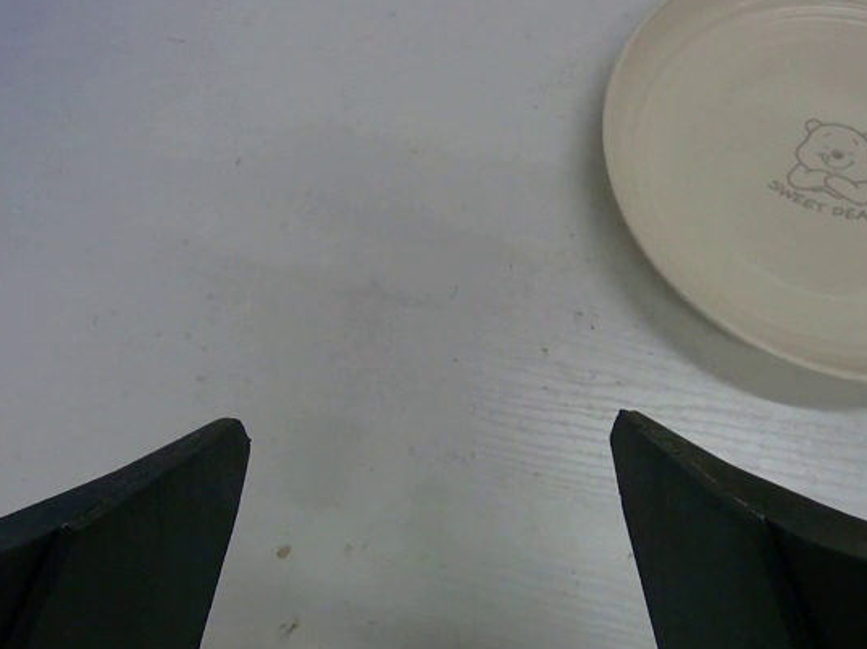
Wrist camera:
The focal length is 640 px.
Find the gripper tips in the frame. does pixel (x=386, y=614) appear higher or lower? lower
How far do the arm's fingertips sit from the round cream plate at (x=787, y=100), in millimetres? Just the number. 236
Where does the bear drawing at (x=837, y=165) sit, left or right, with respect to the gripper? right
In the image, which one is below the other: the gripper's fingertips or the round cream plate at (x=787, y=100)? the gripper's fingertips
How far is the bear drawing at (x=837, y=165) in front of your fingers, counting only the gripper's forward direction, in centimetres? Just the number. 14.7
